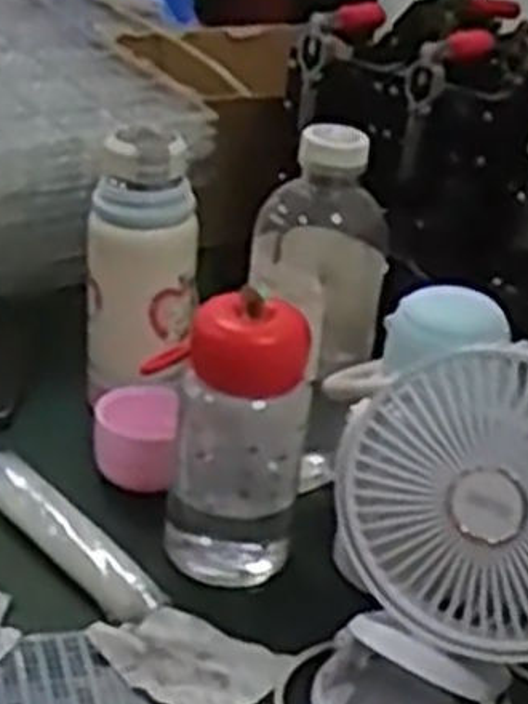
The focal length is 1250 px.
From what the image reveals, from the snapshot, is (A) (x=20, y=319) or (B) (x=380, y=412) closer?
(B) (x=380, y=412)

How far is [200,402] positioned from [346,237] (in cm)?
15.4

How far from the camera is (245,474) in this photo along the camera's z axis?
27.92 inches

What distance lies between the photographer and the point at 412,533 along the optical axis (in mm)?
646

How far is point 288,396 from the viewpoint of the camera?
0.699m

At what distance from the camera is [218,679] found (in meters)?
0.666

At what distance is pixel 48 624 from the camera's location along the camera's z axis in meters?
0.703

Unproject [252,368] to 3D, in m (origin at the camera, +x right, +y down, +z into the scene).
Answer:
(-0.007, 0.009, 0.694)

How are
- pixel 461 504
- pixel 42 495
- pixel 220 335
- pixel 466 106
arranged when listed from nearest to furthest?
1. pixel 461 504
2. pixel 220 335
3. pixel 42 495
4. pixel 466 106

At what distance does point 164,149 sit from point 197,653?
1.062 feet

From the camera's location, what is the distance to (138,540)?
82.5 cm

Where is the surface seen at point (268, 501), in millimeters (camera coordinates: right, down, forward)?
(2, 86, 721)

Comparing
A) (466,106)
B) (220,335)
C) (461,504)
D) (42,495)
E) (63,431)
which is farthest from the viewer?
(466,106)

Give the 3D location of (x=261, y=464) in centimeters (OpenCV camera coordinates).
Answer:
(-0.1, 6.4, 70.6)

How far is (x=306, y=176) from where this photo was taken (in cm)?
77.3

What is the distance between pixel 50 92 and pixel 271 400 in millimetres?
483

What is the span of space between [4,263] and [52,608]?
0.378 meters

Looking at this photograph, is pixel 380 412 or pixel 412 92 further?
pixel 412 92

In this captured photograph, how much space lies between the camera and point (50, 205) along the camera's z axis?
3.239ft

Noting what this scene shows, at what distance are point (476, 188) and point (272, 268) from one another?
29.3 centimetres

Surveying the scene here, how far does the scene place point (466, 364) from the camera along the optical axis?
23.94 inches

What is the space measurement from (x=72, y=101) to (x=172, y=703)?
57.1cm

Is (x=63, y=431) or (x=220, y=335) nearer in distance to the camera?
(x=220, y=335)
